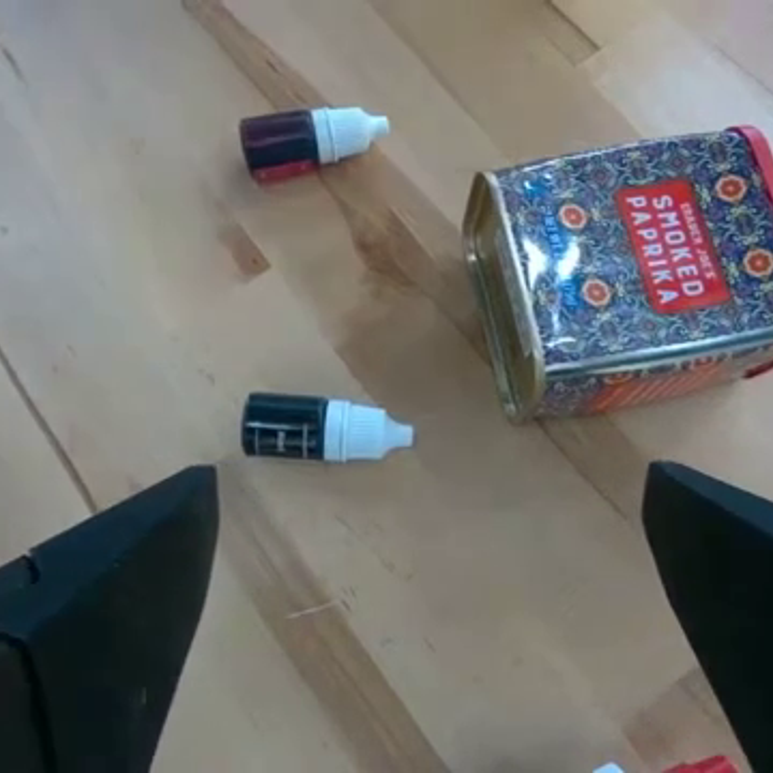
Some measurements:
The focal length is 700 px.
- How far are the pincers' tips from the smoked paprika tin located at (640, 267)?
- From the end effector fingertips to the smoked paprika tin located at (640, 267) it is 10.6 cm.
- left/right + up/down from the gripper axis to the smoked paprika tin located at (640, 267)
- The in-plane displacement from the gripper axis to the smoked paprika tin located at (640, 267) amounts to 5.7 cm right and 2.1 cm up.
